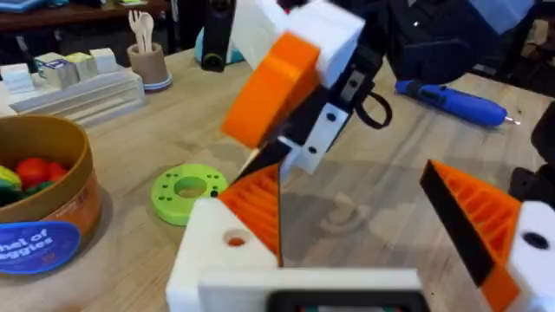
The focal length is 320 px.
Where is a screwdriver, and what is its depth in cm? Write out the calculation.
Position in the image: (451, 99)
Endpoints: (454, 114), (461, 91)
Size in the image = √((461 − 454)² + (114 − 91)²) = 24 px
Actual size ≈ 4.4 cm
Depth = focal length × actual size ÷ size in the image = 320 × 4.4 ÷ 24 = 58.7 cm
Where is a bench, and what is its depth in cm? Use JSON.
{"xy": [381, 216], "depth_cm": 38.8}
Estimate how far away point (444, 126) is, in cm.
58.1
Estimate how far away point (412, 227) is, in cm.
37.9
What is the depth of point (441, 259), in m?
0.35
